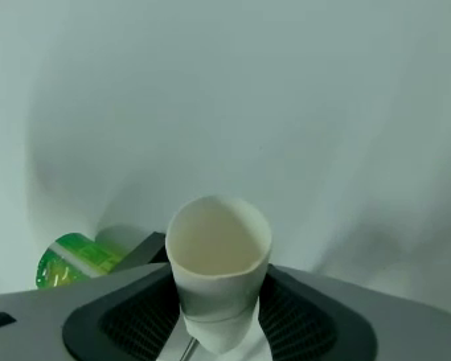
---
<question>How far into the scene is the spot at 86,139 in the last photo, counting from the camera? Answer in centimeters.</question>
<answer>20.7</answer>
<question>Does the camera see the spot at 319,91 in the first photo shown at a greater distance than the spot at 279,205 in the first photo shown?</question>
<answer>No.</answer>
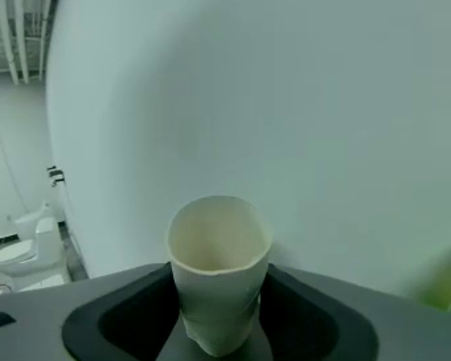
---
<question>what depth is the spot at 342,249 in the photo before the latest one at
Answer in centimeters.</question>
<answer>17.8</answer>
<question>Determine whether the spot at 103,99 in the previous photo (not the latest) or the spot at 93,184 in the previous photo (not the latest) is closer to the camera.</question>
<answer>spot at 103,99 in the previous photo (not the latest)</answer>
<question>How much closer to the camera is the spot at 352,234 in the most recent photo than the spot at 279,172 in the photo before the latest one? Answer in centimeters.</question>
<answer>7.9</answer>
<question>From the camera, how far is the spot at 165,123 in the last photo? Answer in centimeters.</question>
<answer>17.4</answer>
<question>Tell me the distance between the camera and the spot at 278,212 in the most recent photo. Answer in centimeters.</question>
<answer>12.0</answer>
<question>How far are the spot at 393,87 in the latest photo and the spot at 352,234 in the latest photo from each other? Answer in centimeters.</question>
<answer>7.2</answer>
